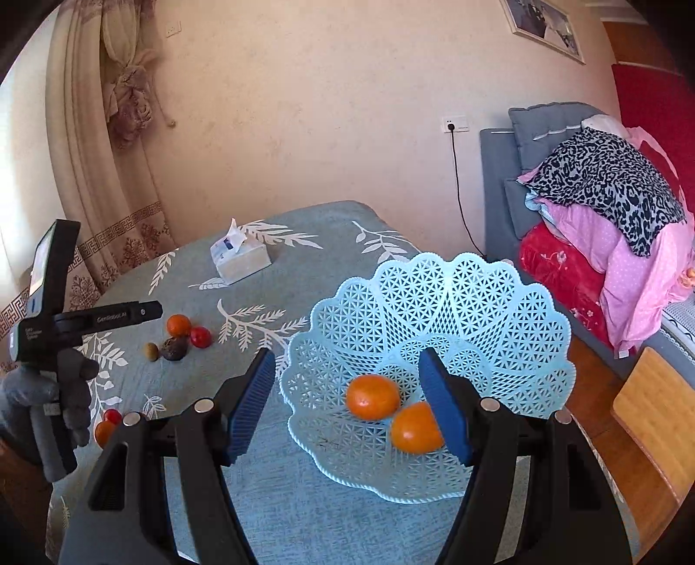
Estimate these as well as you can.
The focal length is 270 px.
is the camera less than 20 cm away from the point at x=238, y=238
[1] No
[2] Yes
1
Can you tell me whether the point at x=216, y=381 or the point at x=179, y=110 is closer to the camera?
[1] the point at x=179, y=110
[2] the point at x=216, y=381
2
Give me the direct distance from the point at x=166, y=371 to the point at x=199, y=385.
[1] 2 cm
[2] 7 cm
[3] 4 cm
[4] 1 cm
2
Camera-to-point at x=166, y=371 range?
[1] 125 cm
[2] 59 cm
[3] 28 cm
3
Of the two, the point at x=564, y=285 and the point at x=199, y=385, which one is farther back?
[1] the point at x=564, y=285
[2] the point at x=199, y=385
1
